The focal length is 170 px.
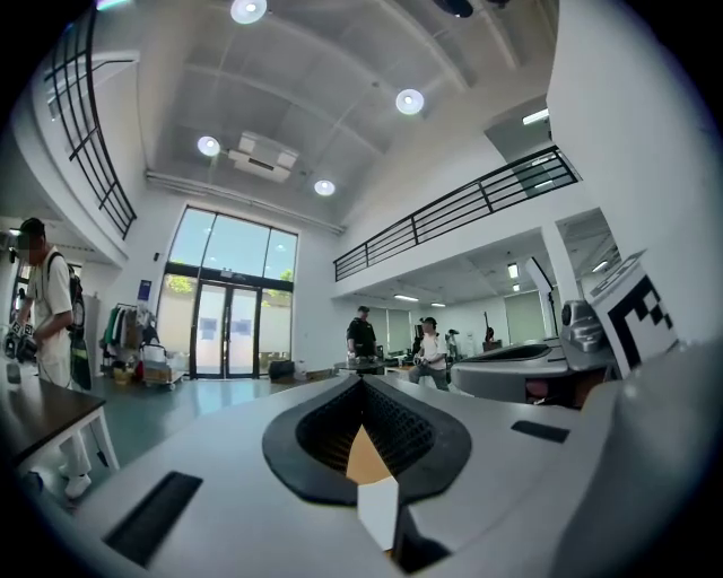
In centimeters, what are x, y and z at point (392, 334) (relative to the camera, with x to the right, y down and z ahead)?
(132.8, 167.8, 663.1)

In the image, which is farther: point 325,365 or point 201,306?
point 325,365

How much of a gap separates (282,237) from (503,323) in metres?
8.359

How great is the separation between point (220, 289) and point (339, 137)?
15.281 feet

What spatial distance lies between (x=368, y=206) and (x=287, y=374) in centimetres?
485.6

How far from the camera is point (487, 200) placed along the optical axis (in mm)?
2122

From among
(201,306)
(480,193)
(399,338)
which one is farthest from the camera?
(399,338)

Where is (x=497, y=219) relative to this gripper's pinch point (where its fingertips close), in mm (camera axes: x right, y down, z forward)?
(2022, -1135, 1870)

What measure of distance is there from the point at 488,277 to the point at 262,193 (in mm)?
6519

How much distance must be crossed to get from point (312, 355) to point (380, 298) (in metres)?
3.102

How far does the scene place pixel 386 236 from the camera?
3.875 metres

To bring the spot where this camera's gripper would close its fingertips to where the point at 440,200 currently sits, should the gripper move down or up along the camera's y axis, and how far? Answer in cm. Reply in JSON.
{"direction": "up", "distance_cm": 178.7}

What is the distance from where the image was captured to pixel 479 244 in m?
2.178

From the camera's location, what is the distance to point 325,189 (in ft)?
12.465

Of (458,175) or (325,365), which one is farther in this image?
(325,365)

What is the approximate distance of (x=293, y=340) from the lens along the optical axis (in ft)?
13.632

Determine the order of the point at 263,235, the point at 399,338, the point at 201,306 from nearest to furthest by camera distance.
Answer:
1. the point at 201,306
2. the point at 263,235
3. the point at 399,338

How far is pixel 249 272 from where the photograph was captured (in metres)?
3.916

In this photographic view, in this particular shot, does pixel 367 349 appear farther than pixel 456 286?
No

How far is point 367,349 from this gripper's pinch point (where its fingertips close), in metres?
2.870

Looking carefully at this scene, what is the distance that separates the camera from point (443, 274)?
12.500ft

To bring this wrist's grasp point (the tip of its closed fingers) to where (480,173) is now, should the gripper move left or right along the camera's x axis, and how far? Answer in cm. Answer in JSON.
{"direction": "right", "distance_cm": 211.1}

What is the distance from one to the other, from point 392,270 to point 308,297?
2.485 meters

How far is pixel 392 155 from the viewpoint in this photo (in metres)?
3.682

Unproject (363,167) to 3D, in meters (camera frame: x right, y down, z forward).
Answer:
(0.107, -3.511, 4.121)

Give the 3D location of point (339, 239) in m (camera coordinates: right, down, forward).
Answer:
(-0.652, -1.743, 5.406)

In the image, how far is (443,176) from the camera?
2.773 meters
